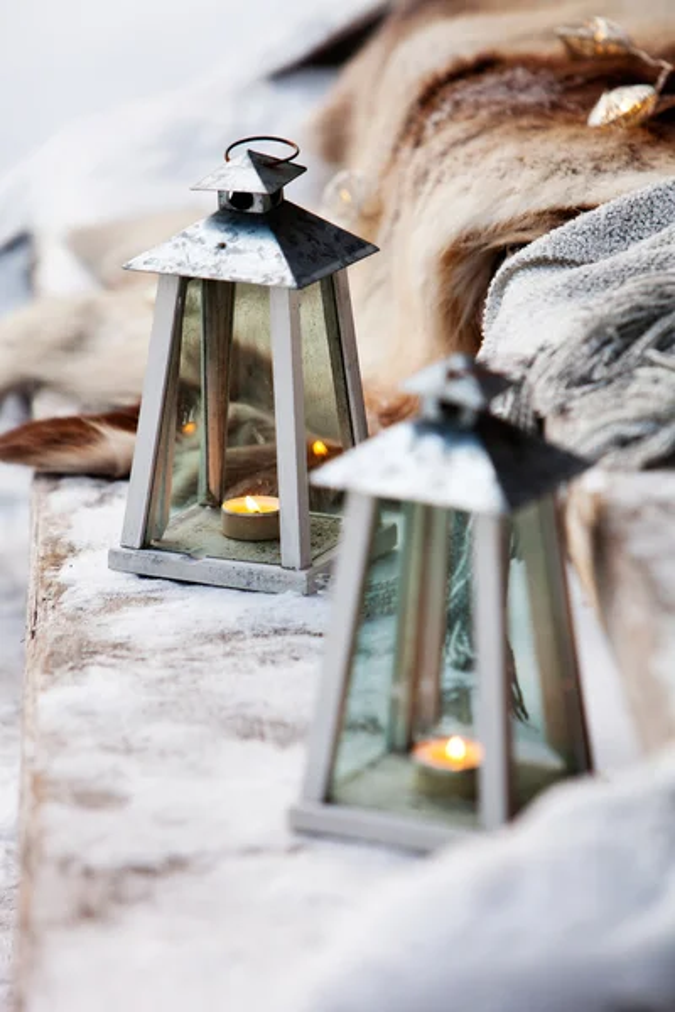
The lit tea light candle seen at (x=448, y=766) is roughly 0.03 m across.
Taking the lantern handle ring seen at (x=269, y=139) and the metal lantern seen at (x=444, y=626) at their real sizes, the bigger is the metal lantern.
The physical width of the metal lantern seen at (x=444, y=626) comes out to 0.13 m.
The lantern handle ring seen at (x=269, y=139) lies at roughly 1.43 m from the camera.
